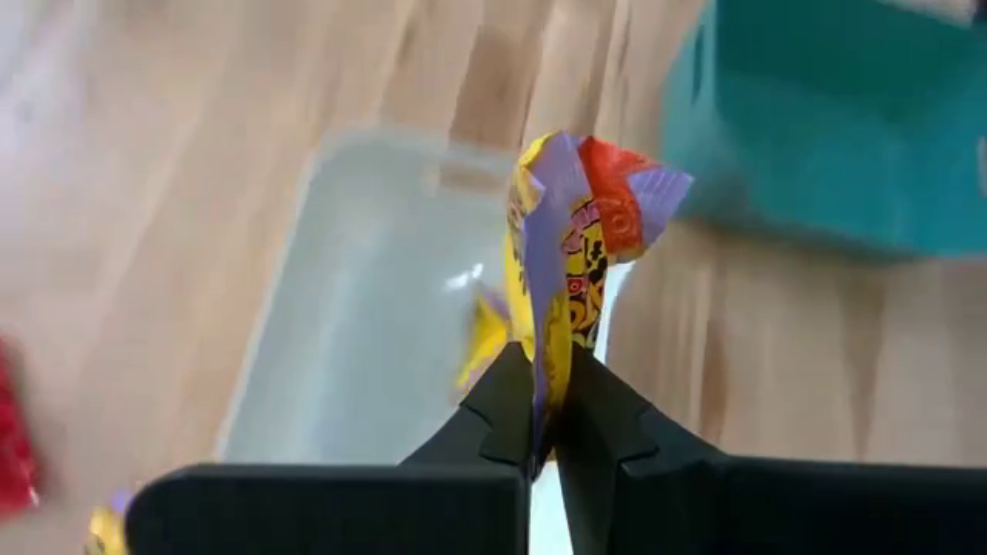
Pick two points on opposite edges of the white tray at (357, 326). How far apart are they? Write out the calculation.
Real size ≈ 10.3 cm
Edges: (277, 278), (468, 341)
Size in the image = √((468 - 277)² + (341 - 278)²) = 201 px
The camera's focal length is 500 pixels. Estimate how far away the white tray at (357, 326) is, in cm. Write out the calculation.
Distance = focal length · real size / size in the image = 500 · 10.3 / 201 = 25.6 cm
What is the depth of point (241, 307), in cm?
24.9
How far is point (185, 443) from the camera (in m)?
0.228
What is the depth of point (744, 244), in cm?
31.6
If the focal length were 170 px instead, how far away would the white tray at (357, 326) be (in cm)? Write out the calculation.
Distance = focal length · real size / size in the image = 170 · 10.3 / 201 = 8.7 cm
